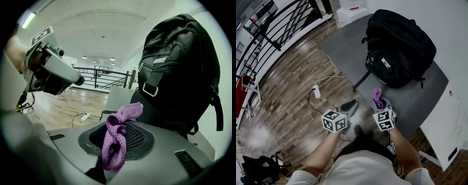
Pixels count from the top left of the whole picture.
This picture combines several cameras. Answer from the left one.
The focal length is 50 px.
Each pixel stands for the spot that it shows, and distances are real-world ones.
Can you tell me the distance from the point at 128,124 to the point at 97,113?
139.6 cm

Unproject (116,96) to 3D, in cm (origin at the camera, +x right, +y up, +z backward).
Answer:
(-1.7, -3.7, -59.1)

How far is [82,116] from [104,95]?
52.31 inches

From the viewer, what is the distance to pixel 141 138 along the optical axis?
53 mm

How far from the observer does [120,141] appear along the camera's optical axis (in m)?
0.071

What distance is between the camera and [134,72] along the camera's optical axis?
2.333m

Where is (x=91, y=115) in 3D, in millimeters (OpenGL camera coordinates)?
(-626, -538, -1196)

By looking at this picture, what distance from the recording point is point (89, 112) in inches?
48.59

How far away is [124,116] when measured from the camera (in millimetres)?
96

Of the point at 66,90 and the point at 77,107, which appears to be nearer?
the point at 77,107

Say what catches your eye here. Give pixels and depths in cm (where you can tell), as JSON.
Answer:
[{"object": "backpack", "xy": [181, 65]}, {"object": "cloth", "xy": [124, 113], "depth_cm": 9.8}]

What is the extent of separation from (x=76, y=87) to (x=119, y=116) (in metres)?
3.066

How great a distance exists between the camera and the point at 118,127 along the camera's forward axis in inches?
3.32

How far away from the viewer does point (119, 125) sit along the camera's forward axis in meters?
0.088

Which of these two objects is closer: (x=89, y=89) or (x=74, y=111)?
(x=74, y=111)

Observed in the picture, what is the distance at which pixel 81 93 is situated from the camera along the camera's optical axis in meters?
2.019

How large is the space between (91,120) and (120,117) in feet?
4.097
